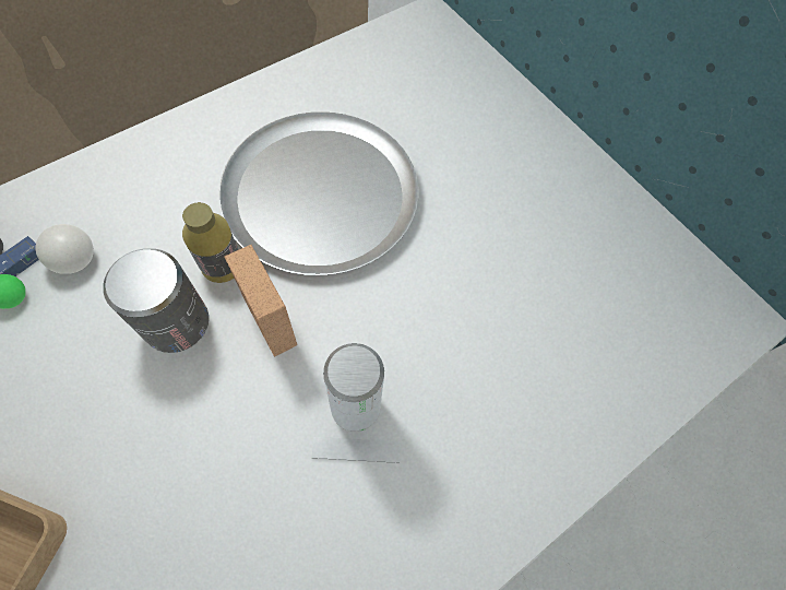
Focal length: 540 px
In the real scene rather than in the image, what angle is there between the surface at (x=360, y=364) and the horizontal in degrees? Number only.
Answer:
0
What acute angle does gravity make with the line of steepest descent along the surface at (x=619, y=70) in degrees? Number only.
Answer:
0
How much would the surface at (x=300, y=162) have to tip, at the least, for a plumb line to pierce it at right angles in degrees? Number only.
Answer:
0
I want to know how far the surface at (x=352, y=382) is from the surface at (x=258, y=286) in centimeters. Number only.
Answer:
14
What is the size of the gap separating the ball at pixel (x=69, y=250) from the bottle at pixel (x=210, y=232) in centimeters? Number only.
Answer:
12
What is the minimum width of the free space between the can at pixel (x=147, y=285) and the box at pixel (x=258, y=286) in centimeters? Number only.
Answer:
4
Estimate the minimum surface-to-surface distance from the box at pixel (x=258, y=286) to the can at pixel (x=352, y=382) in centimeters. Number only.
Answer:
7
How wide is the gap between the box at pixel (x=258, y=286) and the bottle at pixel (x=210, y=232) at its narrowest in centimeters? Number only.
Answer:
3
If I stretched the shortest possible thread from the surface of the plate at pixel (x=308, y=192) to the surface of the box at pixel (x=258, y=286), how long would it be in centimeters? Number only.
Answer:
2
